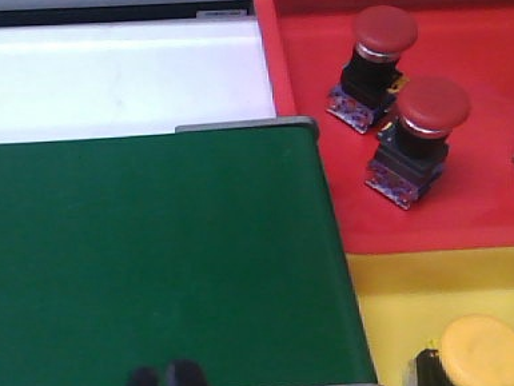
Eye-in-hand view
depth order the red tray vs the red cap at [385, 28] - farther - The red tray.
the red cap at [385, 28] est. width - 3.6 centimetres.
